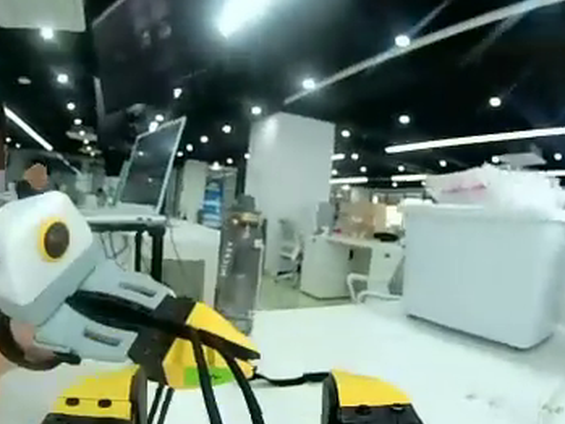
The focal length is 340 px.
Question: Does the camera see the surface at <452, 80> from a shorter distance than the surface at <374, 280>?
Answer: Nope.

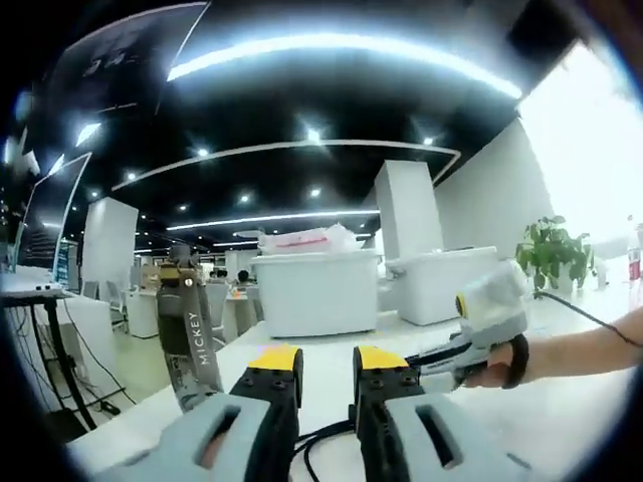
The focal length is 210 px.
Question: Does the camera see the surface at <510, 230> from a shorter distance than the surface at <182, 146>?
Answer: Yep.

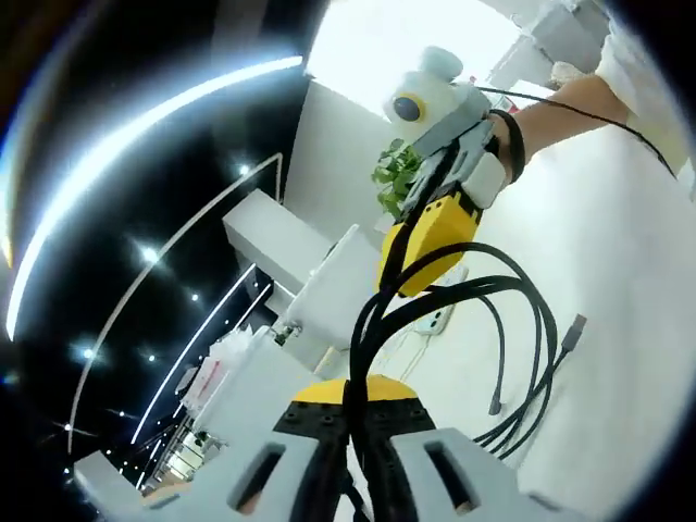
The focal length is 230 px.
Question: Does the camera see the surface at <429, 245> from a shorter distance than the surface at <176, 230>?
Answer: Yep.

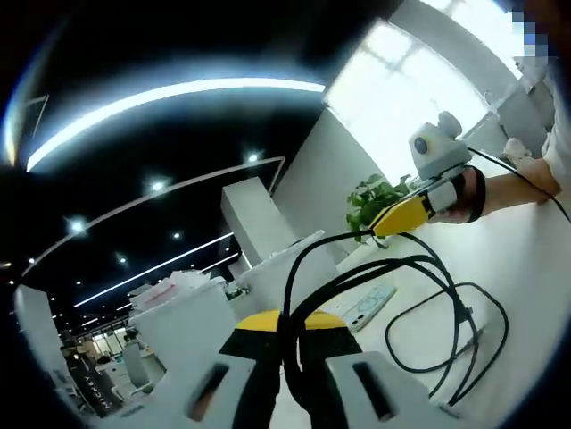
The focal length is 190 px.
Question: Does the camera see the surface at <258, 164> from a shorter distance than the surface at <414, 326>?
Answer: Nope.

